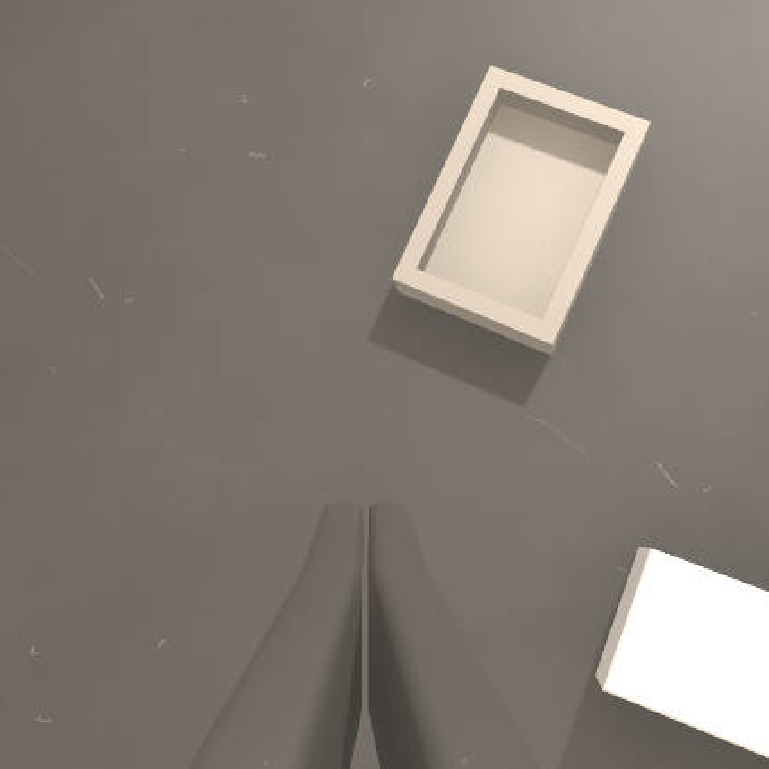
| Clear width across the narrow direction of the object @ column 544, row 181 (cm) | 4.9 cm |
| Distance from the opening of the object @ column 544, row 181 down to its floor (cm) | 1.3 cm |
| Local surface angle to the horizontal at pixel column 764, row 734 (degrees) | 0° |
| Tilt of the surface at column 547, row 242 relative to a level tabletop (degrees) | 0° |
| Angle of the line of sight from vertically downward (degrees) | 12° |
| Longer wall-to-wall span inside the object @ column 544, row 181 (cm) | 7.5 cm |
